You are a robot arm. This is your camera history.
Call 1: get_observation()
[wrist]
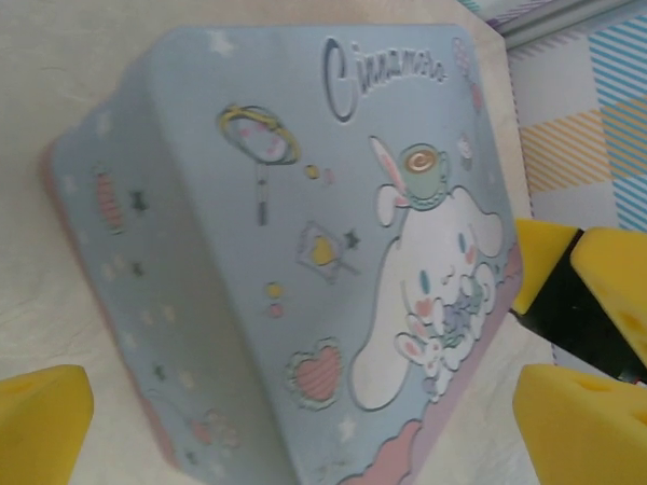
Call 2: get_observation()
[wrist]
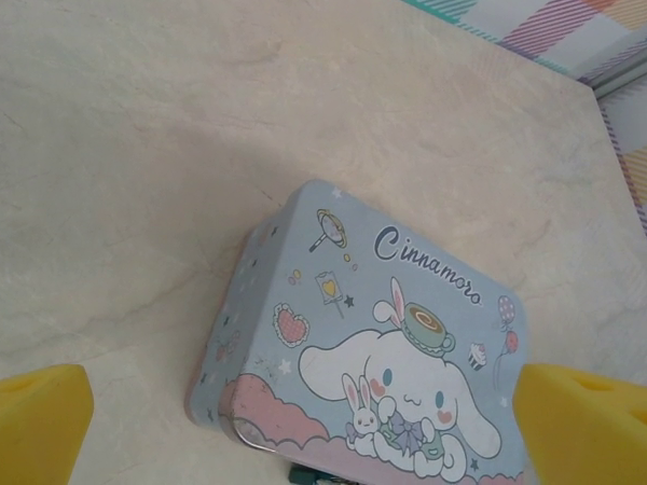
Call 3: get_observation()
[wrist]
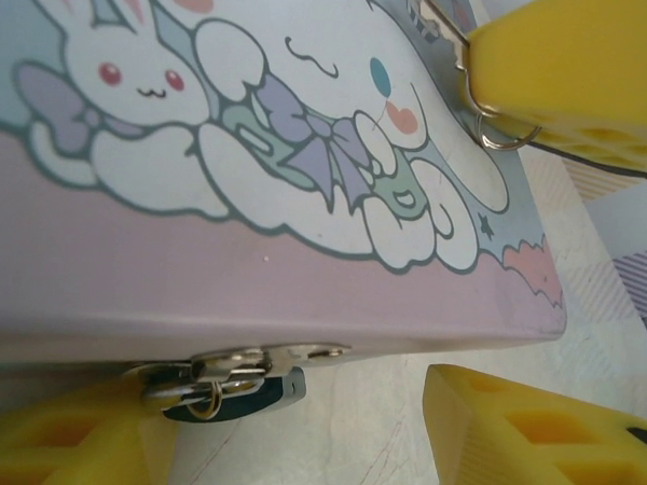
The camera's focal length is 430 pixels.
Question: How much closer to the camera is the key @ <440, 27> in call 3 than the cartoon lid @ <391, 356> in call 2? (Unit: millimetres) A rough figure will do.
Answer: 119 millimeters

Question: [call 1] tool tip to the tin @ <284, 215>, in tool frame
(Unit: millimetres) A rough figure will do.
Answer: 4 millimeters to the left / 35 millimeters up / 15 millimeters forward

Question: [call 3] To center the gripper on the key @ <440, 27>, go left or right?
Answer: Right

